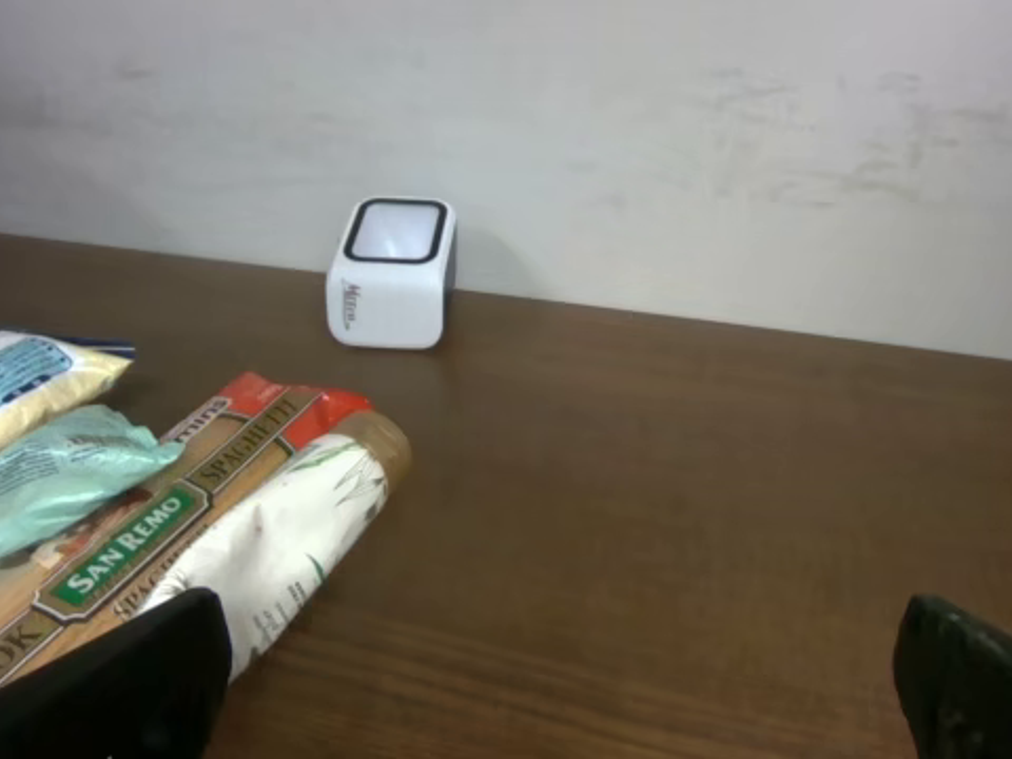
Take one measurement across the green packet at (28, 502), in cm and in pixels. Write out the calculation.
Real size: about 4.2 cm
Edges: (7, 447), (42, 538)
Size in pixels = sqrt((42 - 7)^2 + (538 - 447)^2) = 97 px
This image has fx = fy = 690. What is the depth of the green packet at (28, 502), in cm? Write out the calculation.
Distance = focal length * real size / size in pixels = 690 * 4.2 / 97 = 29.9 cm
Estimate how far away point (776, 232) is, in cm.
57.9
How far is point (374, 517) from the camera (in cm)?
34.7
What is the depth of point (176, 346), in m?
0.531
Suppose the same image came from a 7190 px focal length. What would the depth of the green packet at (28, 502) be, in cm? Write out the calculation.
Distance = focal length * real size / size in pixels = 7190 * 4.2 / 97 = 311.3 cm
